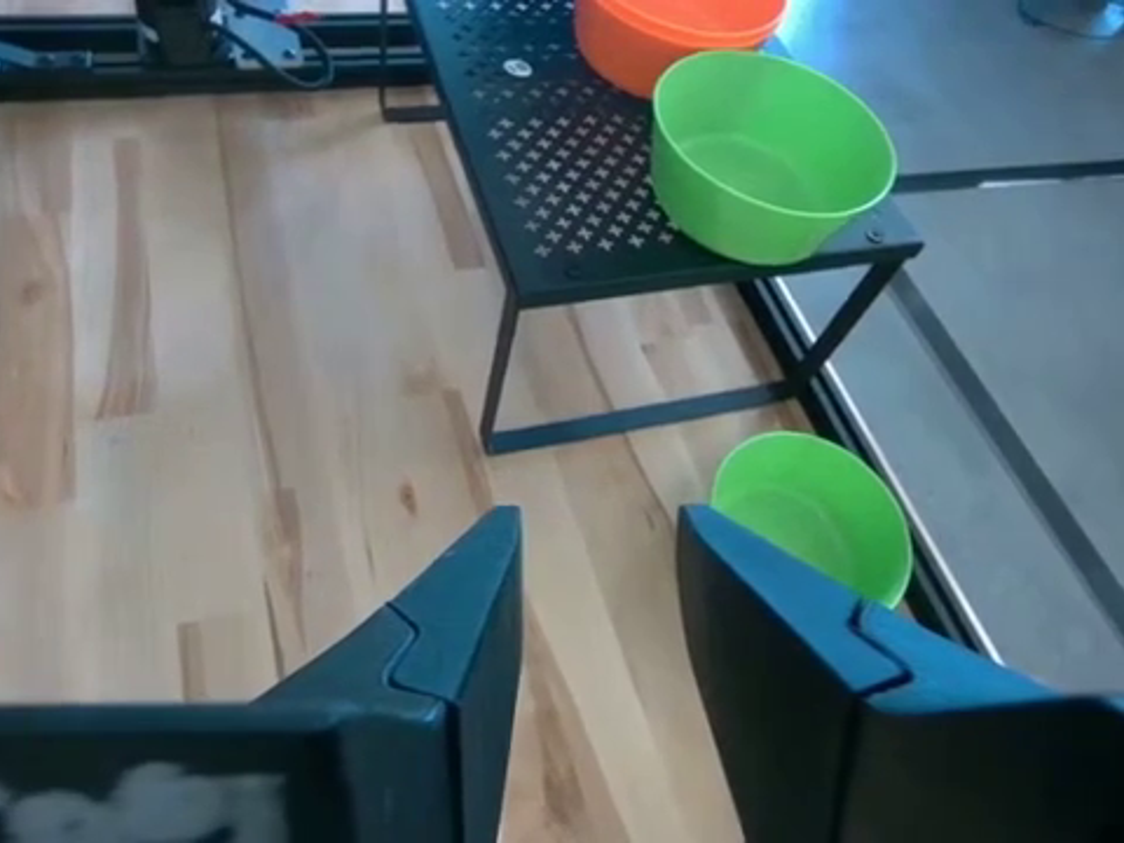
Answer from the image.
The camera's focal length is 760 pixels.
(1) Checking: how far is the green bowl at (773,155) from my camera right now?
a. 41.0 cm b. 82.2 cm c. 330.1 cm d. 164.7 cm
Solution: a.
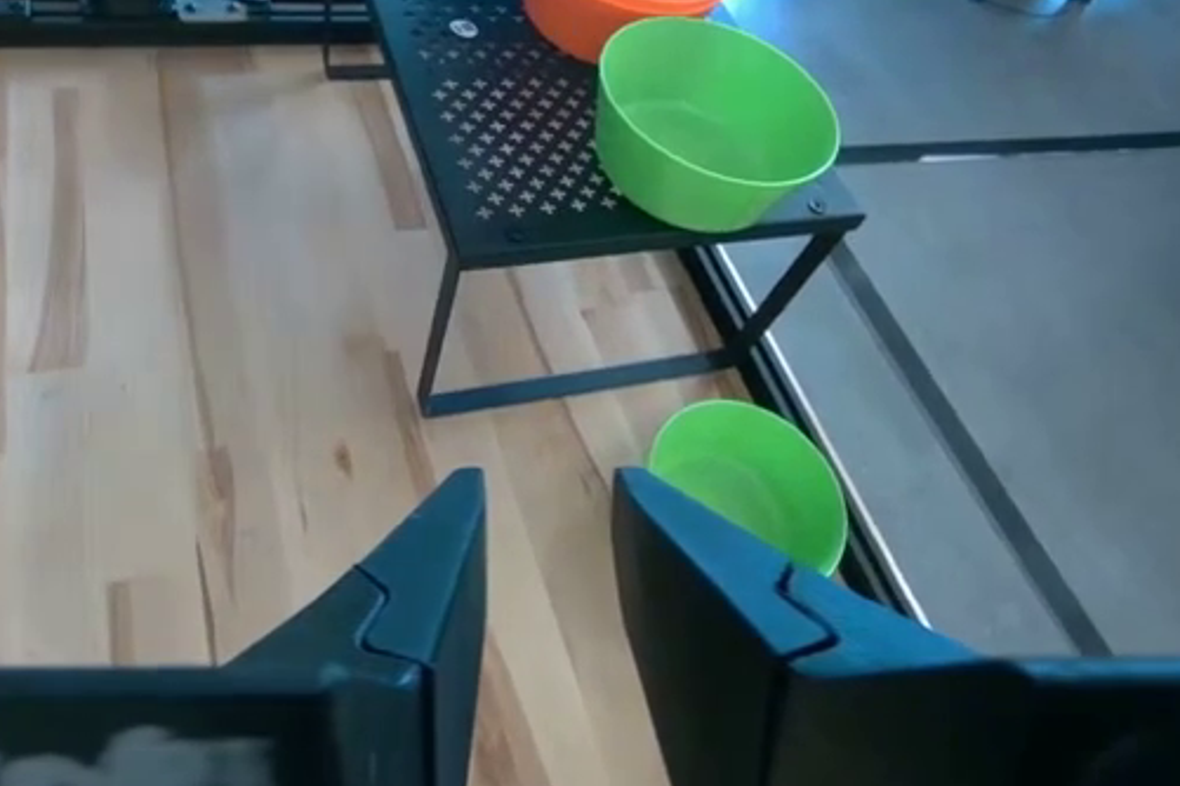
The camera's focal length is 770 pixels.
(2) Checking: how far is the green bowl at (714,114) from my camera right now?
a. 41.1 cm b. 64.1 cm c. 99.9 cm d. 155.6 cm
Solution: a.
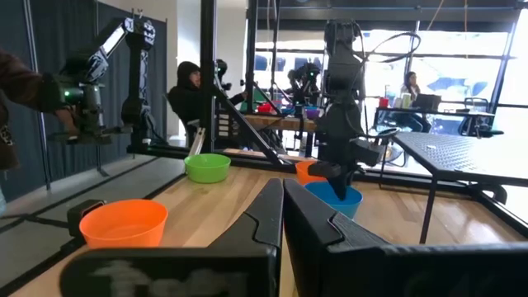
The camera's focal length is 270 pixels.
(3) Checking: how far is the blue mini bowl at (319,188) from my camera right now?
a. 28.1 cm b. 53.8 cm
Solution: b.
